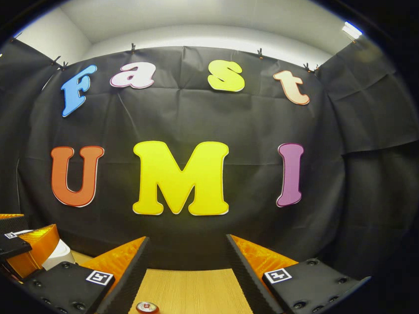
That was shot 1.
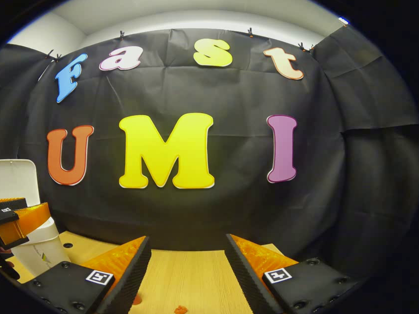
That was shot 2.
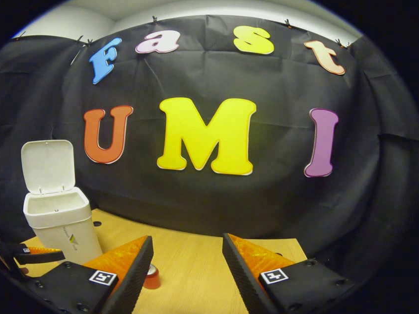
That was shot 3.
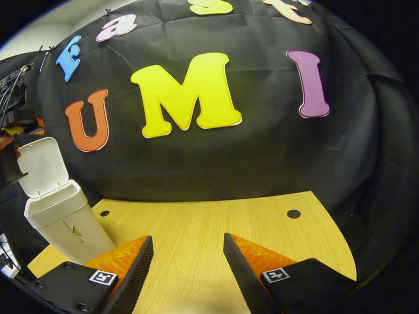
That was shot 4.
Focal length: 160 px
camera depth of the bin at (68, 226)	0.26 meters
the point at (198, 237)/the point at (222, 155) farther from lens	the point at (222, 155)
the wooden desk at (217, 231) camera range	0.50 meters
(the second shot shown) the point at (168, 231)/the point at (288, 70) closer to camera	the point at (168, 231)
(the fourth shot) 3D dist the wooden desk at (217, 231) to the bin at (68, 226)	0.49 meters
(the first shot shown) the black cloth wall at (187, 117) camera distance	0.62 meters
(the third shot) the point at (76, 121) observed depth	0.61 meters
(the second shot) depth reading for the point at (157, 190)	0.55 meters
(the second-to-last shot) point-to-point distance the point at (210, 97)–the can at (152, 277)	0.70 meters
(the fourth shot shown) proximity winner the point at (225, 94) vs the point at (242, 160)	the point at (225, 94)
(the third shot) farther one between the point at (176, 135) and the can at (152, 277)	the point at (176, 135)
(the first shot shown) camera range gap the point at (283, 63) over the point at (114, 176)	0.30 meters
